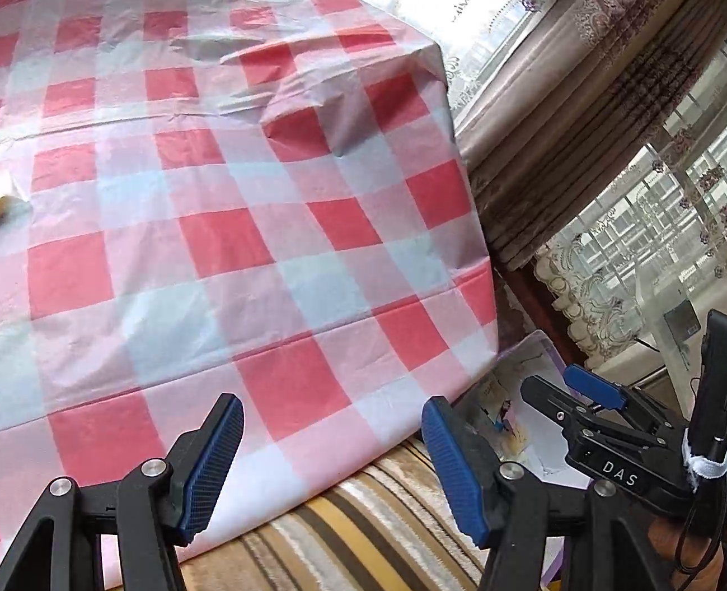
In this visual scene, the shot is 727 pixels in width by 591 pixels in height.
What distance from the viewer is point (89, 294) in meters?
0.153

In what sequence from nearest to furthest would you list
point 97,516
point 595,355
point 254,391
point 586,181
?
point 97,516
point 254,391
point 586,181
point 595,355

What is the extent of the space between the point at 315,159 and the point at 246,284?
0.560ft

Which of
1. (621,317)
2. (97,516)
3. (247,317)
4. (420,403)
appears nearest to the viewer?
(97,516)

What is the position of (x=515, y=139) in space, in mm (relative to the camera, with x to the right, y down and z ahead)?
(495, -497, 951)

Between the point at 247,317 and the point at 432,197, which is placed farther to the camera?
the point at 432,197

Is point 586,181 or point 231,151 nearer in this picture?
point 231,151

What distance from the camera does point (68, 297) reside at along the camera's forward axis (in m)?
0.144

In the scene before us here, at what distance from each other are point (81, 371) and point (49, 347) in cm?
2.5

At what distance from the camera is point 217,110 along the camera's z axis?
296 mm

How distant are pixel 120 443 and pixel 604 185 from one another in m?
1.737

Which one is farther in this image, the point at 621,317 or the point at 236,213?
the point at 621,317

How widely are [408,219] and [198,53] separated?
31.2 centimetres

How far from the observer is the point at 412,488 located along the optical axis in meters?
0.174

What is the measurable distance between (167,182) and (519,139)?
1.060 meters

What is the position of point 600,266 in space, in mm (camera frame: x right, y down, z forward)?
(1213, -157, 1453)

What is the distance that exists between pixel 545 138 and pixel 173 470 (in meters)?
1.278

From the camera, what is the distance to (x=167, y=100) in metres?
0.265

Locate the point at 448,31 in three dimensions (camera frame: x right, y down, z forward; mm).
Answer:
(249, -719, 718)

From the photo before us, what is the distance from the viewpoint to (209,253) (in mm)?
213

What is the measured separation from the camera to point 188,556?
0.109 meters

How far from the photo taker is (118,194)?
0.643 feet

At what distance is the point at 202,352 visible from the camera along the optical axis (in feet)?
0.579
